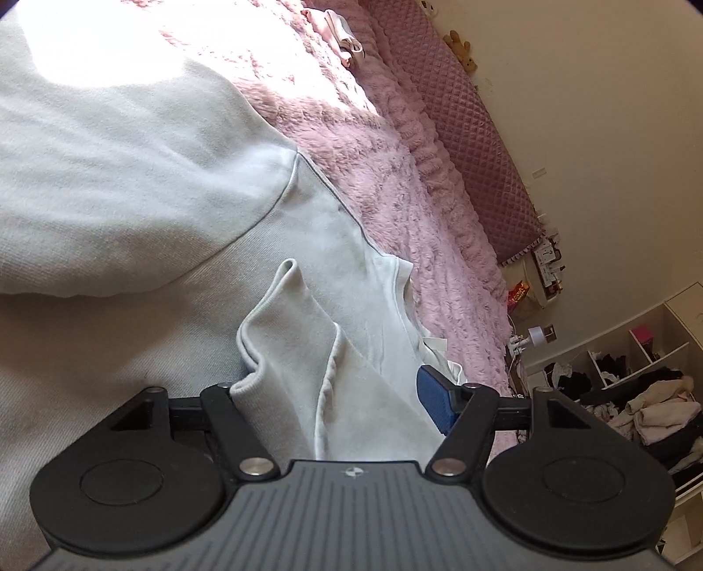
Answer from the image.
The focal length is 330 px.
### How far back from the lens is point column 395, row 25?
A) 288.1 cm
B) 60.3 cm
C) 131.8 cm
C)

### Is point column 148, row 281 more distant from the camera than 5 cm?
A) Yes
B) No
A)

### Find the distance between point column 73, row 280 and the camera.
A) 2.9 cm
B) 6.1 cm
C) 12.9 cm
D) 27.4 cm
B)

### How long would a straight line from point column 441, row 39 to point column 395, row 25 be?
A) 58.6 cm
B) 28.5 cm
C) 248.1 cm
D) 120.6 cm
B)

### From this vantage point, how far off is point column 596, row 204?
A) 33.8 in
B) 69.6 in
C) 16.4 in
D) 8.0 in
B)

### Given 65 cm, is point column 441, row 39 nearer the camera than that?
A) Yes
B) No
B)

